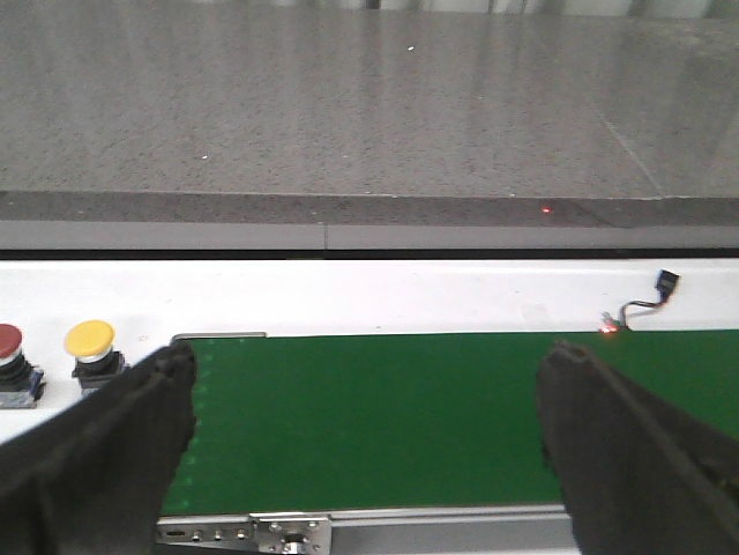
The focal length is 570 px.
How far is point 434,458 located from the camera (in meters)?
0.412

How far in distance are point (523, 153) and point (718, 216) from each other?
23.3cm

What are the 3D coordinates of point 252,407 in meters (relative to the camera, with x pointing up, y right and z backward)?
(-0.117, -0.090, -0.436)

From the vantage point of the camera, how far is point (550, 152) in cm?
70.5

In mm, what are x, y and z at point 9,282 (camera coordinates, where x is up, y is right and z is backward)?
(-31, -386, -615)

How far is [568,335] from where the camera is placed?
507 millimetres

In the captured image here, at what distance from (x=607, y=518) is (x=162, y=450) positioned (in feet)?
0.239

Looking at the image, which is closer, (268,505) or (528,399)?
(268,505)

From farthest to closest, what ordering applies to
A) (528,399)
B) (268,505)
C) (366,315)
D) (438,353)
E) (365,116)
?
(365,116) > (366,315) > (438,353) > (528,399) > (268,505)

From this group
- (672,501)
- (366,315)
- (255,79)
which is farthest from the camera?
(255,79)

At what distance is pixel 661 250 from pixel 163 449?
0.734m

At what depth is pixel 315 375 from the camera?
461 millimetres

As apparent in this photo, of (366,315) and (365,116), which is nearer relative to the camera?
(366,315)

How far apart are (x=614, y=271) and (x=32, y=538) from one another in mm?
708

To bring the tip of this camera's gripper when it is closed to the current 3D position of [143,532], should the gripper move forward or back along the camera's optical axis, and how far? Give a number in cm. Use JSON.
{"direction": "back", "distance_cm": 2.5}

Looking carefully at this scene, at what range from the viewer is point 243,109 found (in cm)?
74.5

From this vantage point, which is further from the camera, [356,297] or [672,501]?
[356,297]

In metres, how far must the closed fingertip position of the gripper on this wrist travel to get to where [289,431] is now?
0.326

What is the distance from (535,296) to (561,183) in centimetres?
13.3

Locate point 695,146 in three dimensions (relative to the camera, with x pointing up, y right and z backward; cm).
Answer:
(13.7, 41.5, -73.4)

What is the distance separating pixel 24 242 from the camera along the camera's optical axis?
0.636m

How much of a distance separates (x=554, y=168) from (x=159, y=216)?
453mm

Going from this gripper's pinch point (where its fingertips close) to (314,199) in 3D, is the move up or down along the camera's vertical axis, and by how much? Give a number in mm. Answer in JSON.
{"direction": "up", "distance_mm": 92}

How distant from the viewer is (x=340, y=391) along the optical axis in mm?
451

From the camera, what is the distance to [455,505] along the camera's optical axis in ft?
1.271

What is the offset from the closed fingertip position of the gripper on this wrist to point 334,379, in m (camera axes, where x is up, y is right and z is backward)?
(-0.068, -0.029, -0.342)

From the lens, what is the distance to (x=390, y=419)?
0.435 m
